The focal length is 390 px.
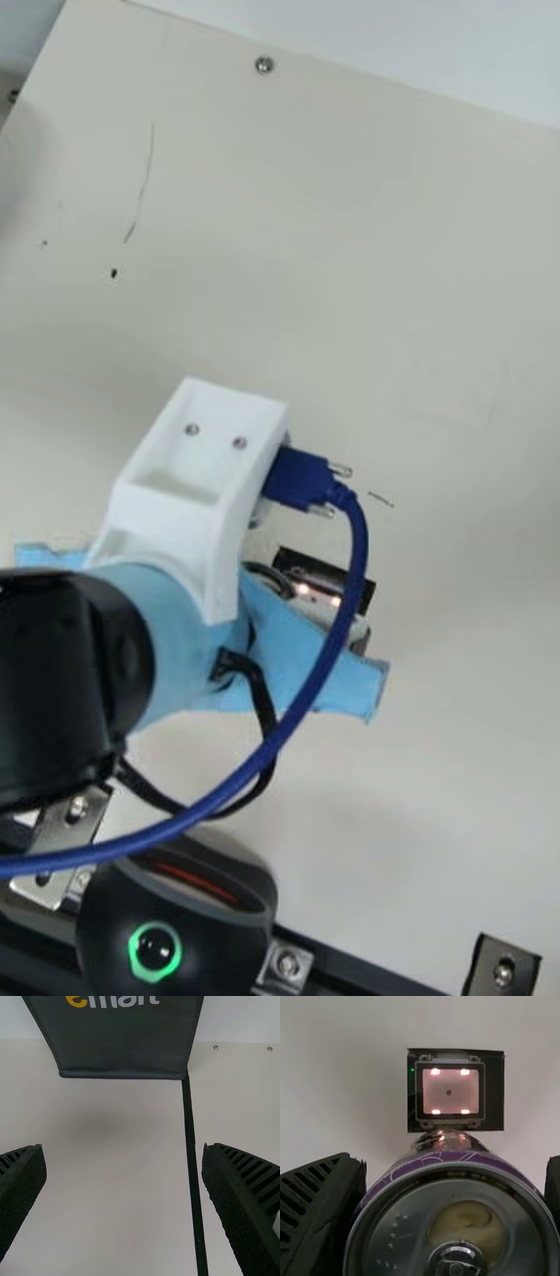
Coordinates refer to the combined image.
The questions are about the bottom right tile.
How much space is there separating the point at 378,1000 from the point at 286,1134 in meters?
0.114

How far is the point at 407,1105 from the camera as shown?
28.5cm

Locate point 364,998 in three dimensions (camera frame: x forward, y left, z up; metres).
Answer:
(0.280, 0.038, 0.096)

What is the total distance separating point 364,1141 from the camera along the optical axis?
0.288m

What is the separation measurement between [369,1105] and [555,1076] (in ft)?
0.458

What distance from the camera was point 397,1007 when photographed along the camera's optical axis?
0.280m

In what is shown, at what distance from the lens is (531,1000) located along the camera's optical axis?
0.278m

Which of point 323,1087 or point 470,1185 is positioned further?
point 323,1087

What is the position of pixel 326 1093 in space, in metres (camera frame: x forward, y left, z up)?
(0.285, 0.064, 0.030)

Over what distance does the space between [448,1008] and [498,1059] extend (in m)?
0.051

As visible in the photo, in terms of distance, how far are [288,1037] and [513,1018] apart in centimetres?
15.9

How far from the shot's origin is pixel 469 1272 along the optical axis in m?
0.097

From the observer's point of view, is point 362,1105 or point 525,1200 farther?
point 362,1105

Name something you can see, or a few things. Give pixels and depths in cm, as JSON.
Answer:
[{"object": "purple can", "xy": [455, 1270], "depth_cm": 9.7}, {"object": "scanner", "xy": [450, 1091], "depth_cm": 28.1}]

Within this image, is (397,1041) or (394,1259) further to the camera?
(397,1041)

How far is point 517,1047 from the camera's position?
0.281 m

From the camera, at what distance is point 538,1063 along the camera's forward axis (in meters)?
0.282

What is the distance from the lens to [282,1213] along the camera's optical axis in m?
0.099
